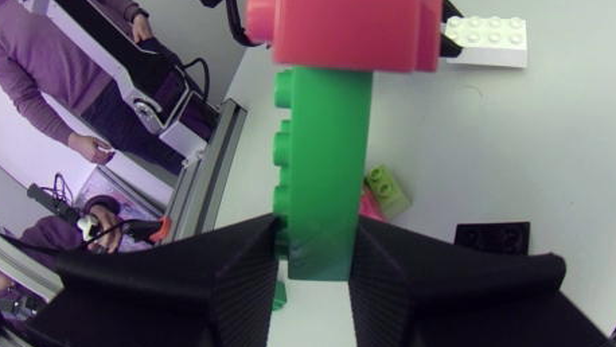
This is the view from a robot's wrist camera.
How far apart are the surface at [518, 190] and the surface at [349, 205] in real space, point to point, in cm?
12.5
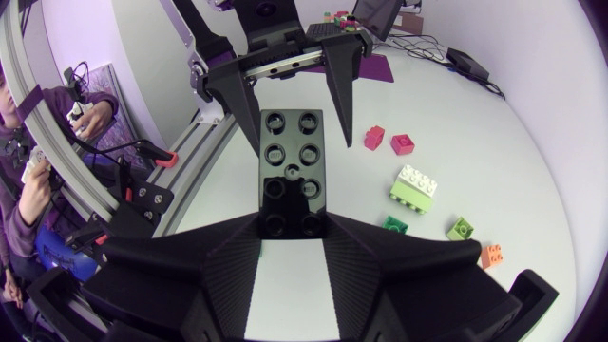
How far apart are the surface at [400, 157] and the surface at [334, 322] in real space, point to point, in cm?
28.4
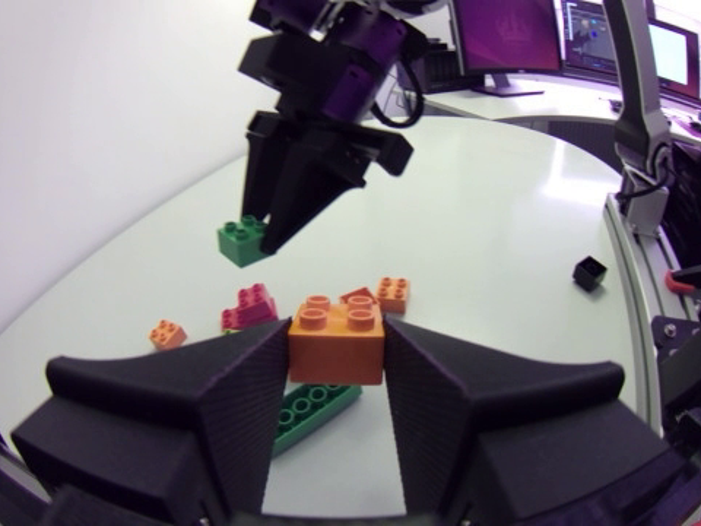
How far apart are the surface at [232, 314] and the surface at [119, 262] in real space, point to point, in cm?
32.7
